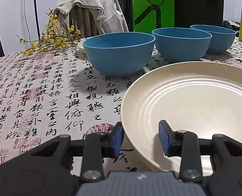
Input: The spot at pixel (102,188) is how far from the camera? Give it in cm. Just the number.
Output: 5.6
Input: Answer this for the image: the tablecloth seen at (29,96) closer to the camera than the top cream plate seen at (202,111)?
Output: no
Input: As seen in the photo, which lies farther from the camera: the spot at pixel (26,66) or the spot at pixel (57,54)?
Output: spot at pixel (57,54)
